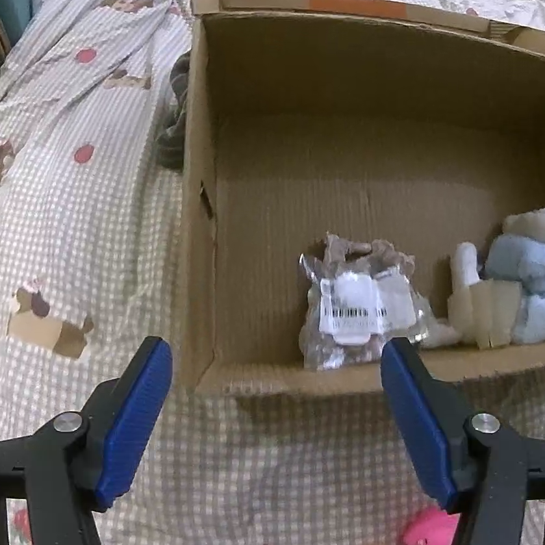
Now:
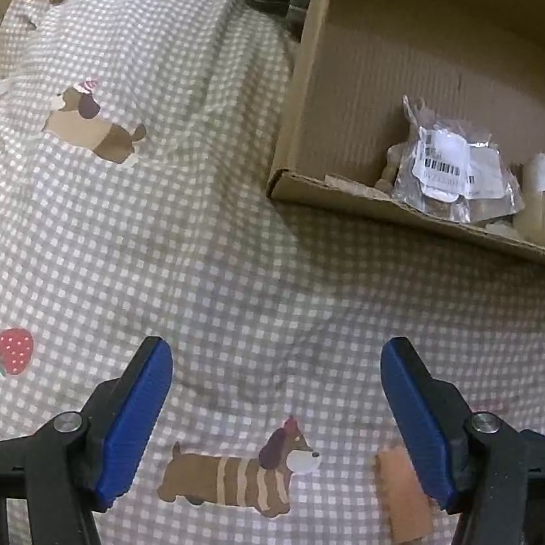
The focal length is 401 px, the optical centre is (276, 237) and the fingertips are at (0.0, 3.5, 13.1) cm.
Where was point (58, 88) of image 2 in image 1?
[11, 288]
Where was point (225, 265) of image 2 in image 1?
[179, 438]
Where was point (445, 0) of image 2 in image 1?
[339, 114]
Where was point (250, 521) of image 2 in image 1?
out of view
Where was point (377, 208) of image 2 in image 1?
[291, 381]
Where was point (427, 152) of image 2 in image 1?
[333, 303]
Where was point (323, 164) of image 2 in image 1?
[251, 328]
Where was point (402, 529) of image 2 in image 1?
out of view
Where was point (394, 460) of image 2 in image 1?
out of view
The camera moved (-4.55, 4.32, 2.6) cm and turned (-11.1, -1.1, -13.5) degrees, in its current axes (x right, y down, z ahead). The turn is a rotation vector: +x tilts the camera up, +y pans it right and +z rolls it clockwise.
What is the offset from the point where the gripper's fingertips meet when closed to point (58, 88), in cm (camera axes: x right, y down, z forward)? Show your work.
Same point in image 1: (11, 288)
Lens distortion: too large to triangulate
Estimated depth ≈ 23.0 cm
Right of the camera ≈ -14.8 cm
Down from the camera ≈ -10.1 cm
Offset = (right, down, depth) - fingertips = (-14.8, -10.1, 23.0) - (0.0, 3.5, 13.1) = (-14.8, -13.6, 9.9) cm
Between the fingers? no
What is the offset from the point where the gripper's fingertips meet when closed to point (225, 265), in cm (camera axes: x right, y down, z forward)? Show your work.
Same point in image 1: (179, 438)
Lens distortion: too large to triangulate
Estimated depth ≈ 19.0 cm
Right of the camera = (x - centre x) × depth / focal length = (225 - 276) × 19.0 / 401 = -2.4 cm
Down from the camera = (y - centre y) × depth / focal length = (265 - 237) × 19.0 / 401 = 1.3 cm
Offset = (right, down, depth) - fingertips = (-2.4, 1.3, 19.0) - (0.0, 3.5, 13.1) = (-2.4, -2.2, 5.9) cm
Between the fingers? no
